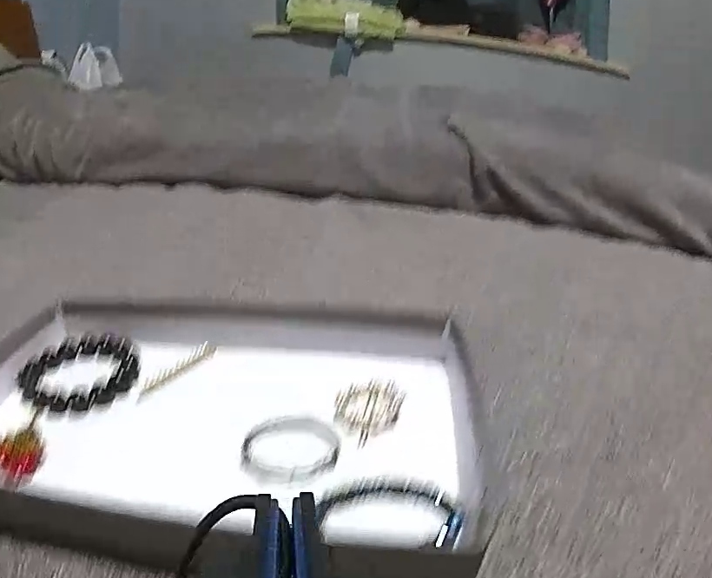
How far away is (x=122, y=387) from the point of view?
31.2 centimetres

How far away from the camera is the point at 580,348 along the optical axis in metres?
0.40

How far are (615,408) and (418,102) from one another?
1.01 m

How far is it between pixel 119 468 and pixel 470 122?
73.3 centimetres

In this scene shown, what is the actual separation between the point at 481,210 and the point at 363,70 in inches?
66.99

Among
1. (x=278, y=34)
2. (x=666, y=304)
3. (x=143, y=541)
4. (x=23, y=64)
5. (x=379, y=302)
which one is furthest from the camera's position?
(x=278, y=34)

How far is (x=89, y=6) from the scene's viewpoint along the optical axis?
1.90m

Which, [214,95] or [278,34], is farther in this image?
[278,34]

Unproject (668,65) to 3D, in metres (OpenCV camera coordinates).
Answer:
(1.419, -1.056, 1.963)

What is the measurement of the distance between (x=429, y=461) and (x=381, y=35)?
2183mm

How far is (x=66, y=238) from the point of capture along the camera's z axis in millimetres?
609

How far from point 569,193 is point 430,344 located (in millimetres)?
477

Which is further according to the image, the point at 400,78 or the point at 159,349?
the point at 400,78

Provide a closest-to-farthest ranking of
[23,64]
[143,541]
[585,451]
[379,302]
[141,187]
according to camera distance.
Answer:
[143,541] → [585,451] → [379,302] → [141,187] → [23,64]

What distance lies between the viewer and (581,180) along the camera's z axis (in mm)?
720

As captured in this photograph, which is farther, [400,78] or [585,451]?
[400,78]

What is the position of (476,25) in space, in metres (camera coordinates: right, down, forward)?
(0.571, -1.207, 2.186)

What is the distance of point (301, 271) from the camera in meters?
0.51

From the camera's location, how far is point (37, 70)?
1.10 metres

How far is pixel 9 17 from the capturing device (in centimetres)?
136.5

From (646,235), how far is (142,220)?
0.70 meters

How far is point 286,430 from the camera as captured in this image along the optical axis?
0.28 meters

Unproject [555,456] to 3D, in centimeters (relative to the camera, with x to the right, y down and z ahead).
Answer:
(11.3, 8.8, 27.3)
